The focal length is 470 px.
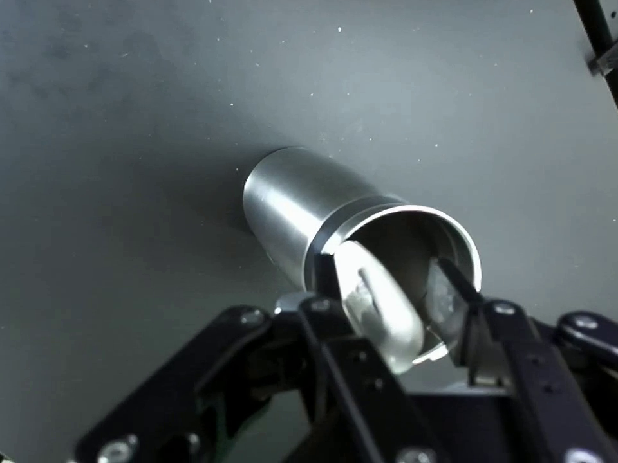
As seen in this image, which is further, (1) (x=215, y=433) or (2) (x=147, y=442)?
(1) (x=215, y=433)

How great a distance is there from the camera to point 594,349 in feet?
0.37

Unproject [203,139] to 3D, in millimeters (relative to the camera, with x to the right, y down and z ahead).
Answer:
(-92, -80, 410)

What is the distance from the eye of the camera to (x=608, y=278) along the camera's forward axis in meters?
0.57

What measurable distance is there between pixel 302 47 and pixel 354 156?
4.26 inches

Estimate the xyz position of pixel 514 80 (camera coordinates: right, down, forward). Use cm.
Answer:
(20.2, -14.9, 47.0)

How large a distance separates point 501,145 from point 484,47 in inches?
3.88

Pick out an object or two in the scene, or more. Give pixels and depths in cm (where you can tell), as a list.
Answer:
- brush handle (385, 302)
- jar (299, 199): 29.5 cm

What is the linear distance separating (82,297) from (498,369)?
15.71 inches

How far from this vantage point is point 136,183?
0.41 meters

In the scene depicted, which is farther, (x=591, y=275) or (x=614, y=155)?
(x=591, y=275)

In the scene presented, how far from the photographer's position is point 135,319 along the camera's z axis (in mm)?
438

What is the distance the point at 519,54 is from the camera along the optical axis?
46.4cm

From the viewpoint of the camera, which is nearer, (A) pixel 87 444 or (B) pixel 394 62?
(A) pixel 87 444

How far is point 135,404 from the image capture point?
0.289ft

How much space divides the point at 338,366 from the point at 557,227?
0.52 meters

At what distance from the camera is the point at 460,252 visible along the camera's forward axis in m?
0.24

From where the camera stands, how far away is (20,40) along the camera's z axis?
357mm
